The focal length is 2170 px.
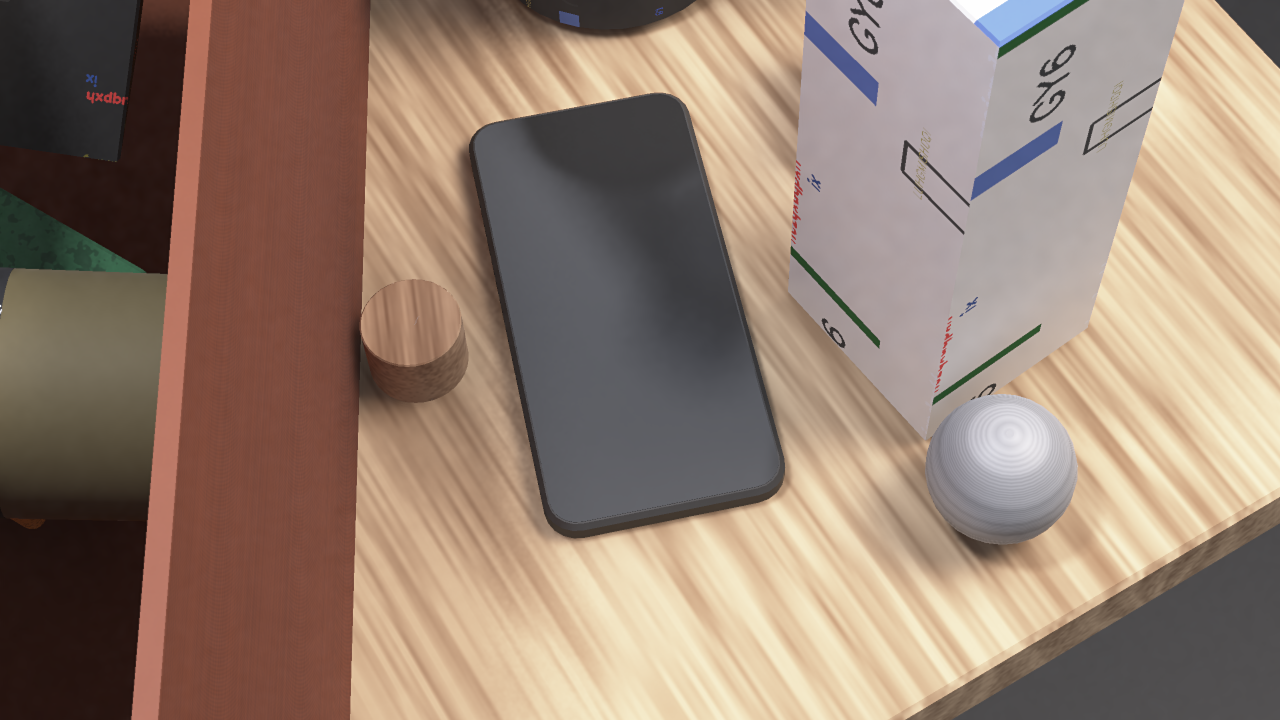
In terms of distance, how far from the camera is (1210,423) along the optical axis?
649mm

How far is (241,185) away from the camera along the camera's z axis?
481mm

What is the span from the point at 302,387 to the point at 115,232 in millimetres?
166

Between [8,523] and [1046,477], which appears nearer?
[1046,477]

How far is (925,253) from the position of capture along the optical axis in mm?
576

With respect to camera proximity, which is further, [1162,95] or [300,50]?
[1162,95]

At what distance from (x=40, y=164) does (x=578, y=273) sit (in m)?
0.182

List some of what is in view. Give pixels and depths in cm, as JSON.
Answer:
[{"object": "cylinder", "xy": [414, 340], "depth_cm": 64.4}, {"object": "phone", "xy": [623, 317], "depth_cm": 66.3}]

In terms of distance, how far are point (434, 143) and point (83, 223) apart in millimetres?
114

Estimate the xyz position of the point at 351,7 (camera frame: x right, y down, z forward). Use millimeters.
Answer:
(-91, -111, 686)

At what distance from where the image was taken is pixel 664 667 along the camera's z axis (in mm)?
614

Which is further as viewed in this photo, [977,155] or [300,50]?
[300,50]

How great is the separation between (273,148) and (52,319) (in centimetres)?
6.8

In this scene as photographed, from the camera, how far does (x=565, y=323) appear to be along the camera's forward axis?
66.2 cm

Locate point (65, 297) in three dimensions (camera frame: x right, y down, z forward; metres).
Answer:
(-0.133, -0.015, 0.505)

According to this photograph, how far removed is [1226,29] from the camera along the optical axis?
72.2 centimetres

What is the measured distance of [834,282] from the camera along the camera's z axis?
2.097 feet

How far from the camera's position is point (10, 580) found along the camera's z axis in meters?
0.630
